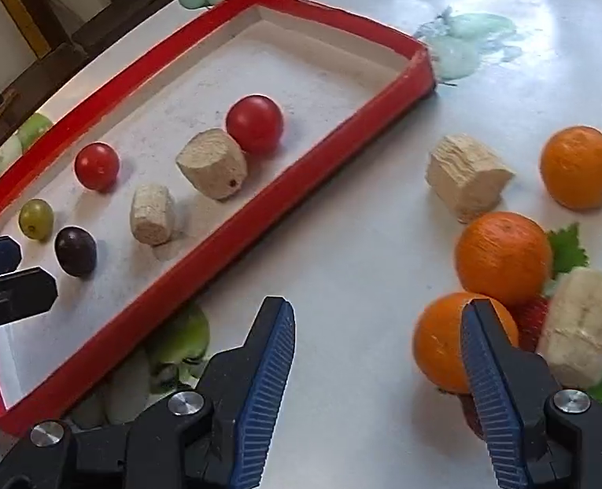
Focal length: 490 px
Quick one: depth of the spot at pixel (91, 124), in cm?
Depth: 34.5 cm.
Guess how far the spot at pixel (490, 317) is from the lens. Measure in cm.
About 10.4 cm.
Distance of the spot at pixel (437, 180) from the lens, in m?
Maybe 0.203 m.
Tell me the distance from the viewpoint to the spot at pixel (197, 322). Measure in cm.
Its depth is about 22.3 cm.
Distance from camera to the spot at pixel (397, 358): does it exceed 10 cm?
Yes.
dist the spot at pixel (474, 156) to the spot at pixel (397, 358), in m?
Roughly 0.087 m in a straight line.
